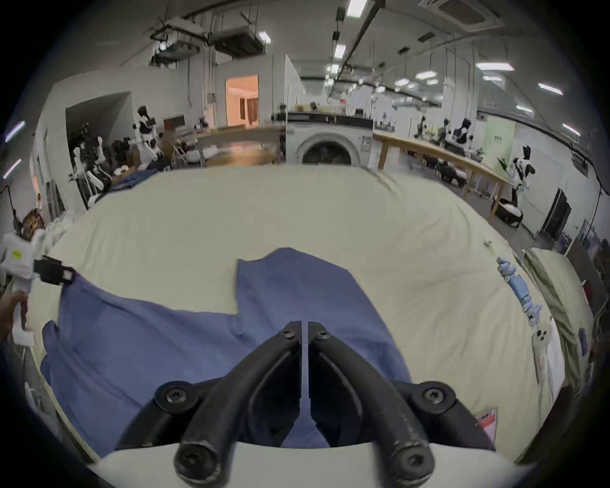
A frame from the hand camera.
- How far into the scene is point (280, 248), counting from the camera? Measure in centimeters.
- about 29.4 cm
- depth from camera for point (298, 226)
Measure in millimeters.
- about 382 mm
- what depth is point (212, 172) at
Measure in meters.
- about 0.724 m
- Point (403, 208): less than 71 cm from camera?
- yes
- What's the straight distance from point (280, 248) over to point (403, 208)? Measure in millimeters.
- about 391 mm
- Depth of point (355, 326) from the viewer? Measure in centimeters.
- about 20.6 cm
